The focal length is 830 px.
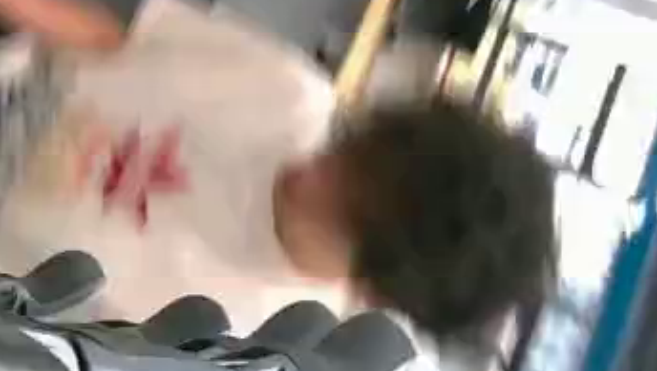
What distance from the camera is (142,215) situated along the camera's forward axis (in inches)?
35.83

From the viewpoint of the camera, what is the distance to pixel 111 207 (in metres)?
0.919

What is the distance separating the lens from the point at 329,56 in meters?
3.061

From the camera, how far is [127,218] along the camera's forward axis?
912 millimetres

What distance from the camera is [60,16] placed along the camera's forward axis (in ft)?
2.868

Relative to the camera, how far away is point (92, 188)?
3.047ft

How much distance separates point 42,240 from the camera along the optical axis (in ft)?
3.016

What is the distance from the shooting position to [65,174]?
3.070 ft
